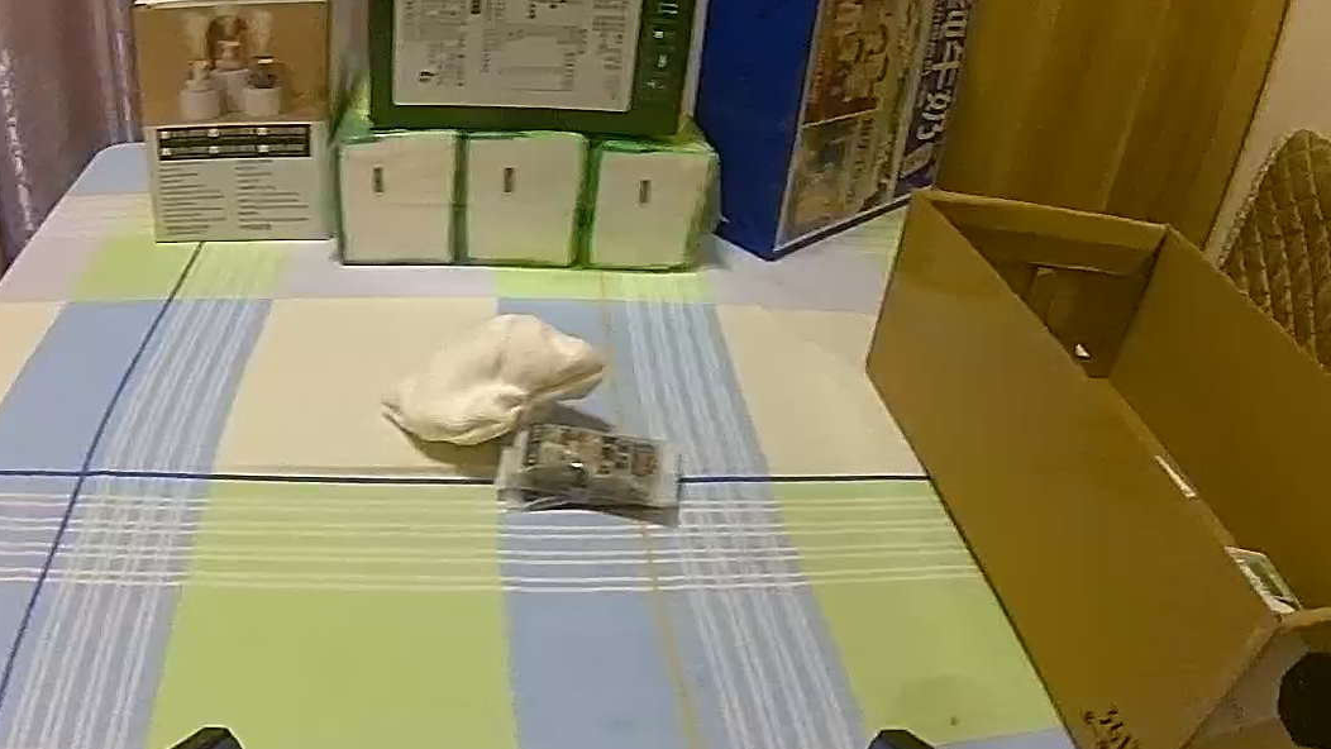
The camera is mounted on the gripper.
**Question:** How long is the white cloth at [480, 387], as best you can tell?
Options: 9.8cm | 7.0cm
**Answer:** 9.8cm

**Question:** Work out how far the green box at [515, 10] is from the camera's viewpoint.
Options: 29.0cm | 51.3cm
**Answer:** 51.3cm

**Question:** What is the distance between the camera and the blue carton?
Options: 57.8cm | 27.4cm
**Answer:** 57.8cm

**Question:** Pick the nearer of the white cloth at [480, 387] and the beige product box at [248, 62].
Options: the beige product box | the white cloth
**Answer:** the white cloth

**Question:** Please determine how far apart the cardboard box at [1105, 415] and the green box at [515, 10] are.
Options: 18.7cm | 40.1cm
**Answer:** 40.1cm

